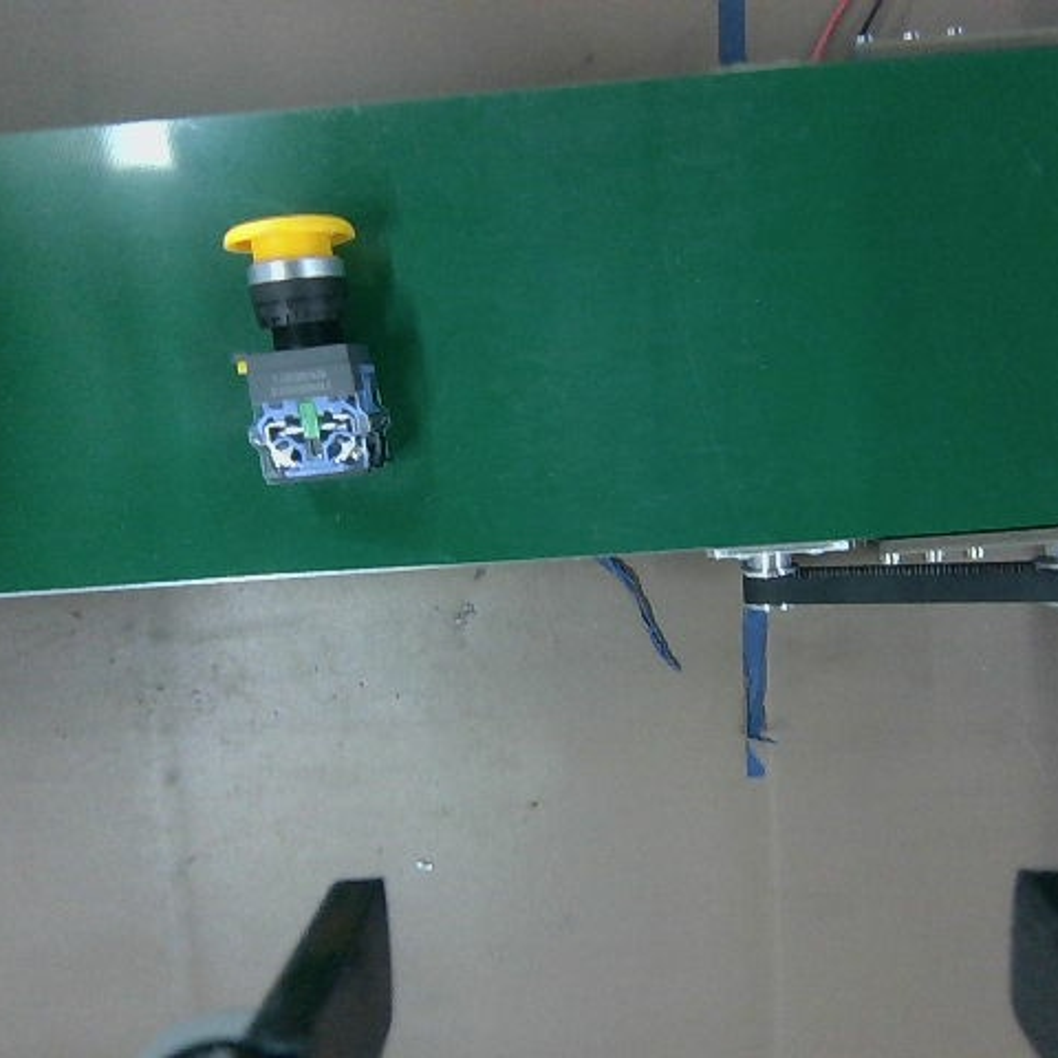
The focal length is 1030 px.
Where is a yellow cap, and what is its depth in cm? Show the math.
Position in the image: (294, 236)
Endpoints: (223, 242), (353, 232)
Size in pixels = sqrt((353 - 223)^2 + (242 - 232)^2) = 130 px
Actual size ≈ 4.0 cm
Depth = focal length * actual size / size in pixels = 1030 * 4.0 / 130 = 31.7 cm
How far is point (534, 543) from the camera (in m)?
0.340
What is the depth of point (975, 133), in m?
0.324
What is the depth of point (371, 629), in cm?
41.8
